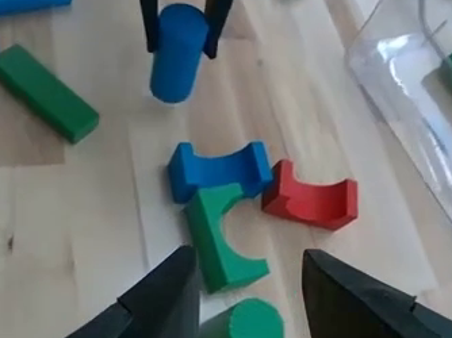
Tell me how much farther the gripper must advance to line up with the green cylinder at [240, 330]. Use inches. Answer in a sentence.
The approach-axis offset between the TCP and the green cylinder at [240, 330] is 2.9 in.

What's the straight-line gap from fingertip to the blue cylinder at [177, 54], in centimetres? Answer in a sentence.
The Euclidean distance from the gripper fingertips to the blue cylinder at [177, 54] is 18.9 cm.

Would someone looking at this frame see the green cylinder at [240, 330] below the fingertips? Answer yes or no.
Yes.

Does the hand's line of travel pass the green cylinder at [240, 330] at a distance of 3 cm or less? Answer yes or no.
No

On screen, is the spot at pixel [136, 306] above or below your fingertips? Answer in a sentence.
In the image, the spot at pixel [136, 306] is below the fingertips.

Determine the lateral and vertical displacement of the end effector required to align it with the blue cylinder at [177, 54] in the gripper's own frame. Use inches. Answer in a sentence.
In the gripper's frame, pointing the fingers straight at the blue cylinder at [177, 54] calls for a shift of 1.4 in to the left and 1.5 in up.

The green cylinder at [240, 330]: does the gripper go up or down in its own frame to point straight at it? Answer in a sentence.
In the gripper frame, the vertical direction toward the green cylinder at [240, 330] is down.

